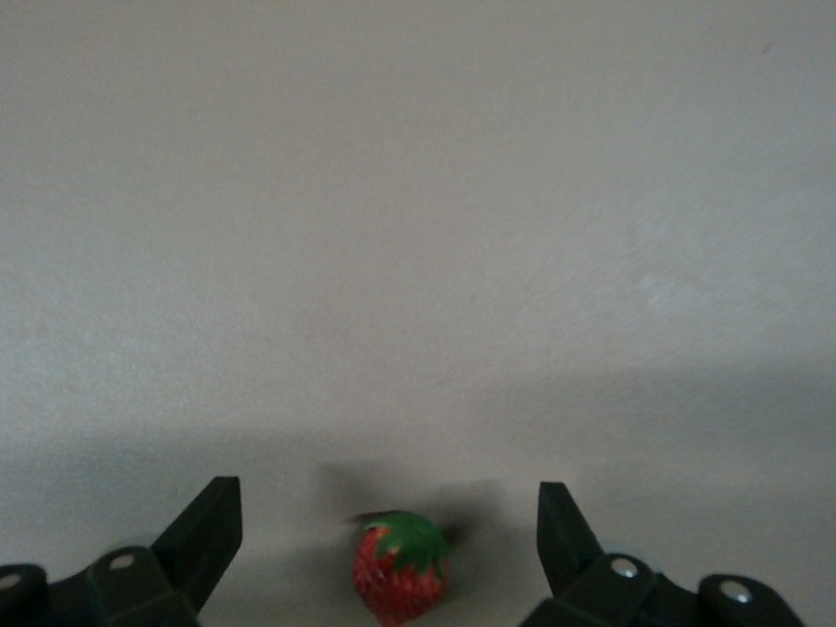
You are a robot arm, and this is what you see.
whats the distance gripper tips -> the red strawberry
That's about 1.9cm.
